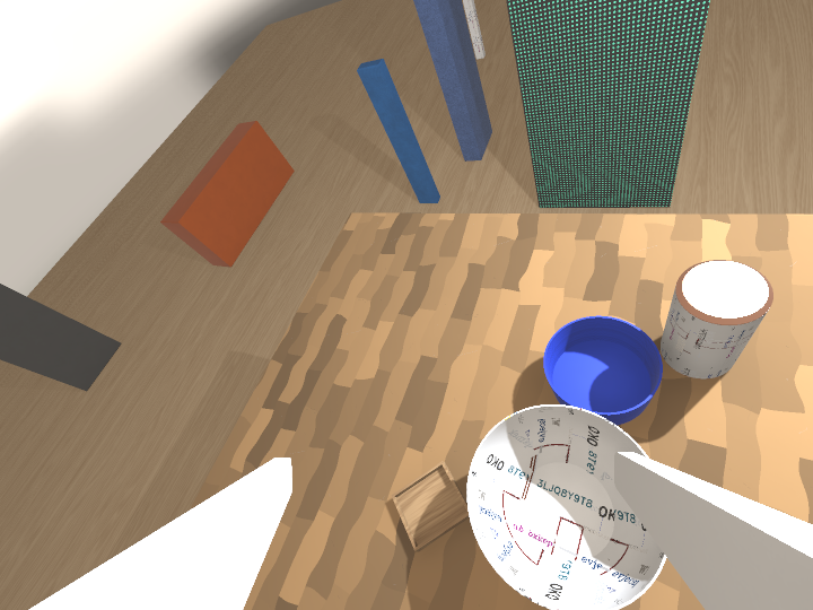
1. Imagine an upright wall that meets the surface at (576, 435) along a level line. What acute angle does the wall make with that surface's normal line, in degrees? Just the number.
63
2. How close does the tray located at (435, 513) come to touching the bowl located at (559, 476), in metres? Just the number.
0.033
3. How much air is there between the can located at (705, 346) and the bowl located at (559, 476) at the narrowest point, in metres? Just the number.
0.106
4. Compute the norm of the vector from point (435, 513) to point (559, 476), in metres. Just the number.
0.139
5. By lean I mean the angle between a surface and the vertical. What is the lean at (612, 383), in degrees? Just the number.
90
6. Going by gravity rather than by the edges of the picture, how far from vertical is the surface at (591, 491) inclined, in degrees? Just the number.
90
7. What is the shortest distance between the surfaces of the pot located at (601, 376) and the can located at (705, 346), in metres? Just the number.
0.014
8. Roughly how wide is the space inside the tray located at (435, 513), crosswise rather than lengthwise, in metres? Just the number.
0.056
